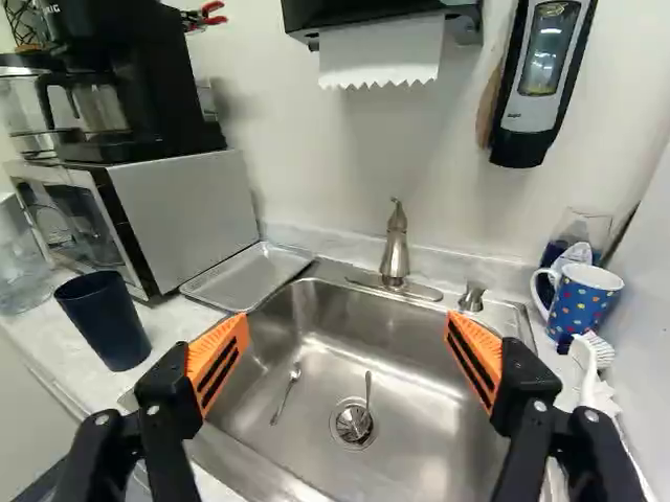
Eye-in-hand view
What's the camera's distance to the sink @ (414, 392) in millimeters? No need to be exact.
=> 605 millimetres
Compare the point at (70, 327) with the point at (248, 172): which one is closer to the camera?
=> The point at (70, 327)
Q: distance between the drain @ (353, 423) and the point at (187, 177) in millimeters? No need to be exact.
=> 683 millimetres
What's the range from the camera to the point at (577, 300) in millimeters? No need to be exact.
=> 425 millimetres
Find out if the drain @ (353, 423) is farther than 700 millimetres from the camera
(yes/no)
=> No
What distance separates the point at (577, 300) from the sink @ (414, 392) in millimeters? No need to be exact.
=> 390 millimetres
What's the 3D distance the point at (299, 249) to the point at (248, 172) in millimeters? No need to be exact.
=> 303 millimetres
